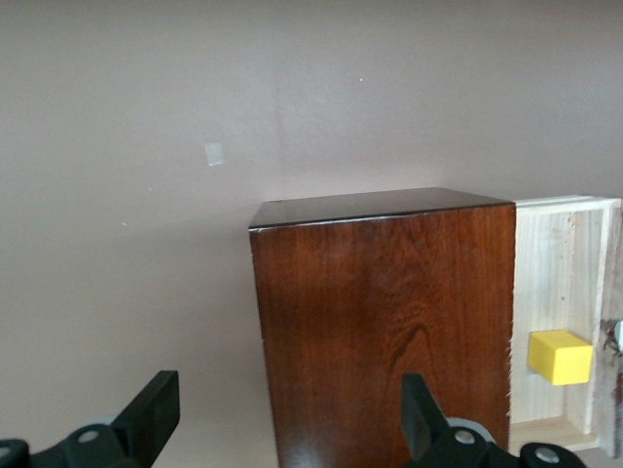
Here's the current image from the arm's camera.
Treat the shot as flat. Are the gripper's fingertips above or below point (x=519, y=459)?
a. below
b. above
b.
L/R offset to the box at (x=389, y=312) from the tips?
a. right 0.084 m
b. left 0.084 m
a.
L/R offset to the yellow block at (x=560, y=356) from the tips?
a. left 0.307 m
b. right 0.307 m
b.
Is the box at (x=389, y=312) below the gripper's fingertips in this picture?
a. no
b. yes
a.
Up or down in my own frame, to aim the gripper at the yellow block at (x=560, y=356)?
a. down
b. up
a.
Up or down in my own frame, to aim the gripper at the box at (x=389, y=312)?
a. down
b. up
a.
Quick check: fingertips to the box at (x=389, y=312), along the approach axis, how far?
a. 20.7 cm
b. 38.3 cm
a.
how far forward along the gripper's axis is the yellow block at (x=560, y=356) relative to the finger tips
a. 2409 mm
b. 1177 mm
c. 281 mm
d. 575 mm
c.
